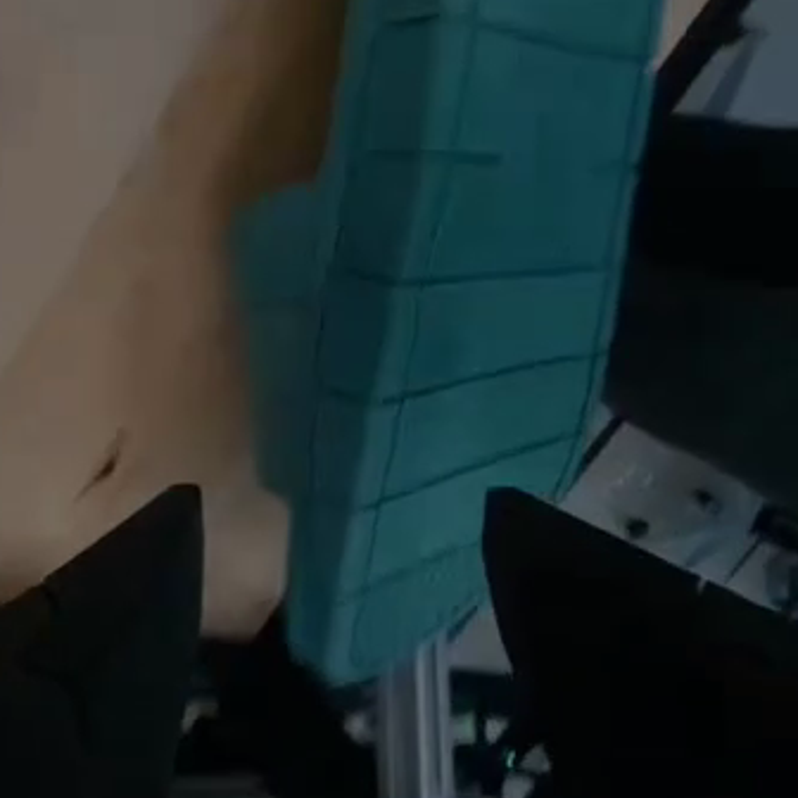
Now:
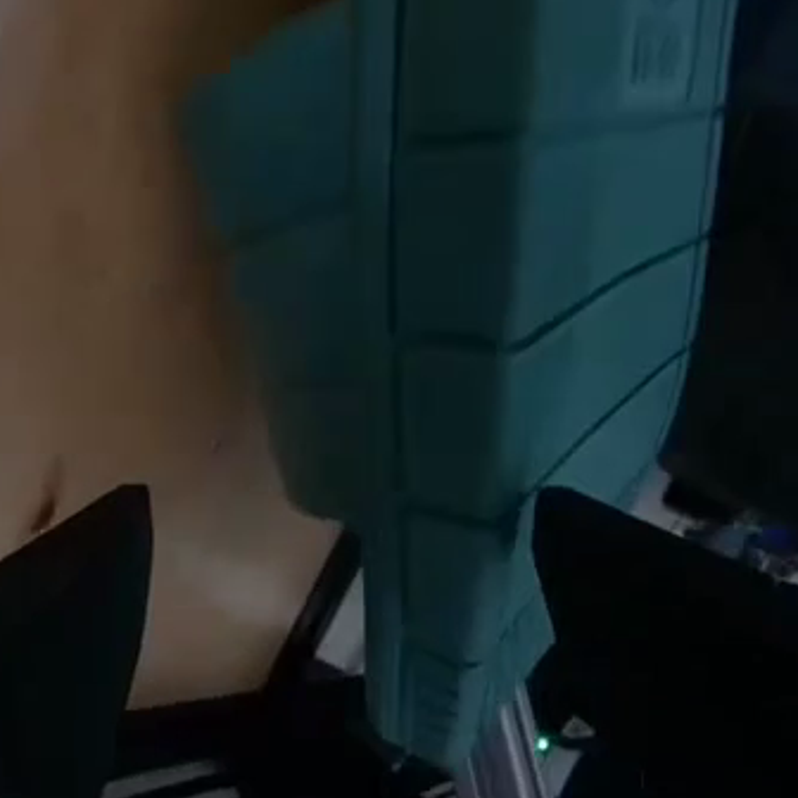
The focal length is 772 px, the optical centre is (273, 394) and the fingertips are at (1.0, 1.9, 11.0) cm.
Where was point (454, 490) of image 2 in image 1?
[337, 488]
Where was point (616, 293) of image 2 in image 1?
[492, 381]
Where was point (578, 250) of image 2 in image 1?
[450, 349]
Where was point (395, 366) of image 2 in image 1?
[315, 406]
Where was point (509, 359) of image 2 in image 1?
[374, 409]
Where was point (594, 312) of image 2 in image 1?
[465, 391]
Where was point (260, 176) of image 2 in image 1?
[263, 283]
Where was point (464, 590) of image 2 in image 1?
[337, 552]
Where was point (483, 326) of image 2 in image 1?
[360, 388]
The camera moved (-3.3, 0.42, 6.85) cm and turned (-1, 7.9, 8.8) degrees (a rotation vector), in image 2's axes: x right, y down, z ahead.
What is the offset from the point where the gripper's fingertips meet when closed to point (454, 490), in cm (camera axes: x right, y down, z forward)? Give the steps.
Same point in image 1: (337, 488)
Lens distortion: small
Without the rotation = (337, 488) rotated by (1, -7.9, -8.8) degrees = (243, 471)
Shift in x = 243 - 454 = -211 px
Pixels from centre = 243 - 273 = -30 px
Depth = (focal length * move right - pixels from centre * move ahead) / shift = (772 * (-3.3) - (-30) * 6.85) / (-211) = (-2547.6 - (-205.5)) / (-211) = -2342.1 / (-211) = 11.1 cm
Right of the camera = (x - centre x) * depth / focal length = (454 - 273) * 11.1 / 772 = 2.6 cm
Down from the camera = (y - centre y) * depth / focal length = (490 - 394) * 11.1 / 772 = 1.4 cm
Offset = (right, down, depth) - fingertips = (2.6, 1.4, 11.1) - (1.0, 1.9, 11.0) = (1.6, -0.5, 0.1) cm
Between the fingers? yes
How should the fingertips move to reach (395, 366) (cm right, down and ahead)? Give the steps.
Same point in image 1: (315, 406)
Lens distortion: small
Without the rotation = (315, 406) rotated by (1, -7.9, -8.8) degrees = (209, 394)
Shift in x = 209 - 395 = -186 px
Pixels from centre = 209 - 273 = -64 px
Depth = (focal length * move right - pixels from centre * move ahead) / shift = (772 * (-3.3) - (-64) * 6.85) / (-186) = (-2547.6 - (-438.4)) / (-186) = -2109.2 / (-186) = 11.3 cm
Right of the camera = (x - centre x) * depth / focal length = (395 - 273) * 11.3 / 772 = 1.8 cm
Down from the camera = (y - centre y) * depth / focal length = (366 - 394) * 11.3 / 772 = -0.4 cm
Offset = (right, down, depth) - fingertips = (1.8, -0.4, 11.3) - (1.0, 1.9, 11.0) = (0.8, -2.3, 0.3) cm
Between the fingers? no
